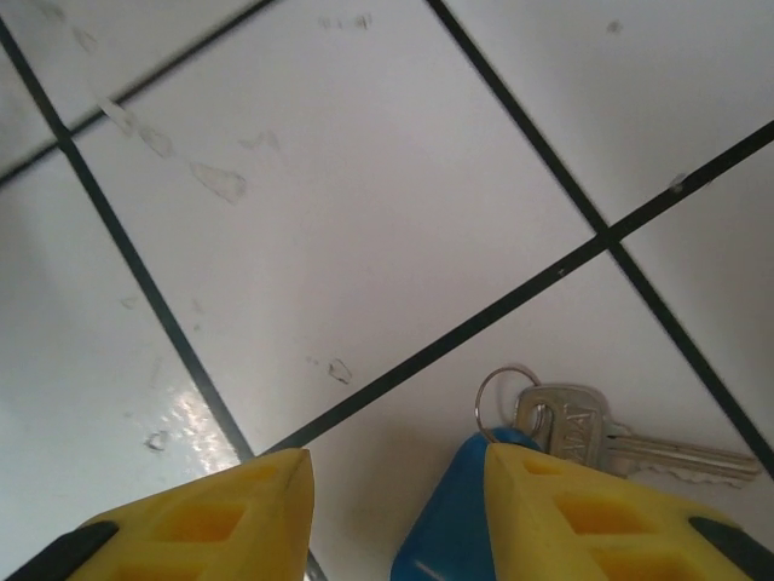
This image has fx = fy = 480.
**Question:** How far are the tips of the gripper jaws from the keys at (595,437) (metres)?
**Answer:** 0.048 meters

